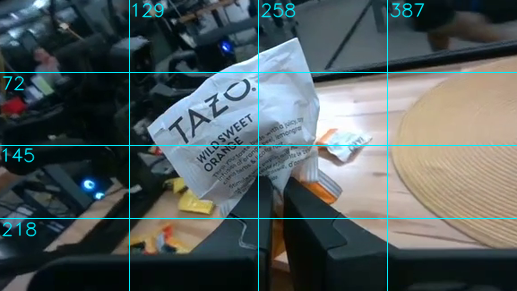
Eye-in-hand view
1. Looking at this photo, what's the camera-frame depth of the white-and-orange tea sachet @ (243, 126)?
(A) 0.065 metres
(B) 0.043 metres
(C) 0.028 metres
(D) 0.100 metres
D
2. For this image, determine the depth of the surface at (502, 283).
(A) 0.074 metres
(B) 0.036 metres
B
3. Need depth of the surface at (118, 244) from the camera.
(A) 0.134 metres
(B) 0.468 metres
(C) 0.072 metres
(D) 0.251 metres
B
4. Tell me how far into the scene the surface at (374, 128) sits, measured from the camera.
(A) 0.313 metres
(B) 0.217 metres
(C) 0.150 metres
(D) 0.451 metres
D
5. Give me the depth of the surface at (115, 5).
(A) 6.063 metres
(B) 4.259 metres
B
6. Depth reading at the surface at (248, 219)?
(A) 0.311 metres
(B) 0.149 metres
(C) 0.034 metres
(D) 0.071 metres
D
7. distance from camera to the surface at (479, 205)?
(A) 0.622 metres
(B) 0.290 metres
B
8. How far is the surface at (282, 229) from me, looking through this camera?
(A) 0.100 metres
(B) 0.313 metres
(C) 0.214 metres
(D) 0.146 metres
A
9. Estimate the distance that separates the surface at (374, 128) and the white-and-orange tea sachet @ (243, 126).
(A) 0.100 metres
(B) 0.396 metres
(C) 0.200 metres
B
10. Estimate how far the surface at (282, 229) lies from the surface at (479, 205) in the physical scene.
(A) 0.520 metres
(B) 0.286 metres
B
